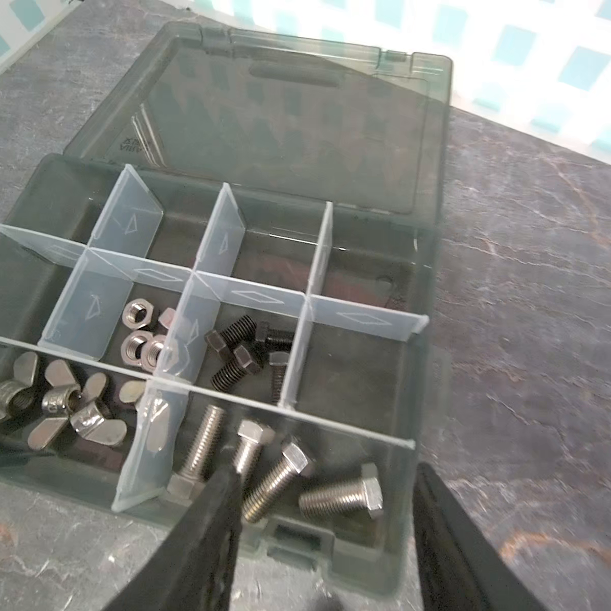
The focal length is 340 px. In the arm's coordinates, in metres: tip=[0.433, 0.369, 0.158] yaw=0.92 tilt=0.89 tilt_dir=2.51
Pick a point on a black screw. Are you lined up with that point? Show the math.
Black screw: pixel (278, 356)
Where the gripper would land if lowered straight down: (327, 472)
Gap right in the picture ≈ -0.031 m
Gap up in the picture ≈ 0.064 m
Picture right, in the arm's axes = (cos(yaw), sin(yaw)) = (cos(0.92), sin(0.92)) = (0.606, 0.796)
Picture up, in the arm's axes = (-sin(yaw), cos(yaw)) = (-0.796, 0.606)
Move = gap right * picture right + gap up * picture up = -0.031 * (0.606, 0.796) + 0.064 * (-0.796, 0.606) = (-0.070, 0.014) m
Goal = tip + move = (0.433, 0.369) + (-0.070, 0.014) = (0.363, 0.383) m
Distance to move = sqrt((-0.070)^2 + 0.014^2) = 0.071 m
Lined up (within 0.02 m)? 0.071 >= 0.02, so no
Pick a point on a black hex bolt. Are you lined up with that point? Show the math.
Black hex bolt: pixel (247, 365)
Where the gripper would land if lowered straight down: (327, 472)
Gap right in the picture ≈ -0.050 m
Gap up in the picture ≈ 0.060 m
Picture right, in the arm's axes = (cos(yaw), sin(yaw)) = (cos(0.92), sin(0.92)) = (0.606, 0.796)
Picture up, in the arm's axes = (-sin(yaw), cos(yaw)) = (-0.796, 0.606)
Move = gap right * picture right + gap up * picture up = -0.050 * (0.606, 0.796) + 0.060 * (-0.796, 0.606) = (-0.078, -0.003) m
Goal = tip + move = (0.433, 0.369) + (-0.078, -0.003) = (0.355, 0.366) m
Distance to move = sqrt((-0.078)^2 + (-0.003)^2) = 0.078 m
Lined up (within 0.02 m)? 0.078 >= 0.02, so no
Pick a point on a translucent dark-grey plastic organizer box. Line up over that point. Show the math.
Translucent dark-grey plastic organizer box: pixel (305, 120)
Where the gripper would land if lowered straight down: (327, 472)
Gap right in the picture ≈ -0.017 m
Gap up in the picture ≈ 0.280 m
Picture right, in the arm's axes = (cos(yaw), sin(yaw)) = (cos(0.92), sin(0.92)) = (0.606, 0.796)
Picture up, in the arm's axes = (-sin(yaw), cos(yaw)) = (-0.796, 0.606)
Move = gap right * picture right + gap up * picture up = -0.017 * (0.606, 0.796) + 0.280 * (-0.796, 0.606) = (-0.233, 0.156) m
Goal = tip + move = (0.433, 0.369) + (-0.233, 0.156) = (0.200, 0.525) m
Distance to move = sqrt((-0.233)^2 + 0.156^2) = 0.280 m
Already lined up (within 0.02 m)? 0.280 >= 0.02, so no
